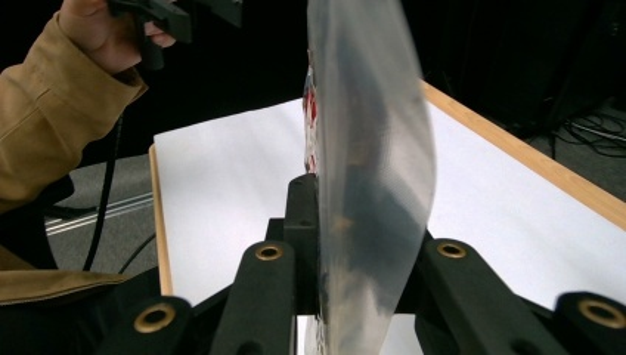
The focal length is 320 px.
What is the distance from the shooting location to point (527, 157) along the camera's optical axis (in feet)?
1.65

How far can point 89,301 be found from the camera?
1.455 feet

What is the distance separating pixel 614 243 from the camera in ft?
1.20

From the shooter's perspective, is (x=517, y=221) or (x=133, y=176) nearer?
(x=517, y=221)

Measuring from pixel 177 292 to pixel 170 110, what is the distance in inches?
42.74

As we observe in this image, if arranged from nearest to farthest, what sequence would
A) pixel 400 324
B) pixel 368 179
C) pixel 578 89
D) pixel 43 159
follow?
pixel 368 179 < pixel 400 324 < pixel 43 159 < pixel 578 89

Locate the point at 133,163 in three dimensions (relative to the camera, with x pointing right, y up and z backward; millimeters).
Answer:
(-914, 78, -1635)

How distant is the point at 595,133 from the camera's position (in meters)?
1.61

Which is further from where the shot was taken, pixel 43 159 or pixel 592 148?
pixel 592 148

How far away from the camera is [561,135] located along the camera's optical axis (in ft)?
5.32

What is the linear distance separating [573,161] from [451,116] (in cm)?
129.3

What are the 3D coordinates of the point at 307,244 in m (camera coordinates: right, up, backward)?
(-0.001, -0.017, -0.084)

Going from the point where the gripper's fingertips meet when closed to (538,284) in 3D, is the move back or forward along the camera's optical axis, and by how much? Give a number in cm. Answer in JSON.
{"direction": "forward", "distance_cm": 22.1}

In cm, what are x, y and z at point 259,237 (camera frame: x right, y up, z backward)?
(-6.6, -7.3, -39.9)

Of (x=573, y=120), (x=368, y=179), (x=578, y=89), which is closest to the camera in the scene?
(x=368, y=179)

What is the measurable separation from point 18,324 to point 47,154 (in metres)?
0.19

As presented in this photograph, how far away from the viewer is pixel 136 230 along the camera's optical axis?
1.32m

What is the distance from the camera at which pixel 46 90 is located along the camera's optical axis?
353mm

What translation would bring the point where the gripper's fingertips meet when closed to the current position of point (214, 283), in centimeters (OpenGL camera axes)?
(-11.7, -10.8, -24.3)

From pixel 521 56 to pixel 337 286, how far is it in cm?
169.7

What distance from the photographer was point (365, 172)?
0.06m

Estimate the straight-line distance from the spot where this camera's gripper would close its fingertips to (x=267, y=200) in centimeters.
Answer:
34.2

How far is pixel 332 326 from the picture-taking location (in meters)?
0.08

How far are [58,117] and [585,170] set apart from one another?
1.85 m

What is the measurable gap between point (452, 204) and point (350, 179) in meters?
0.40

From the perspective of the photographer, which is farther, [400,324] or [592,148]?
[592,148]

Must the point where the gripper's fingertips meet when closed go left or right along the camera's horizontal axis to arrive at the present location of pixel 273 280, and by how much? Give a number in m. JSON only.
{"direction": "left", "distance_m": 0.017}
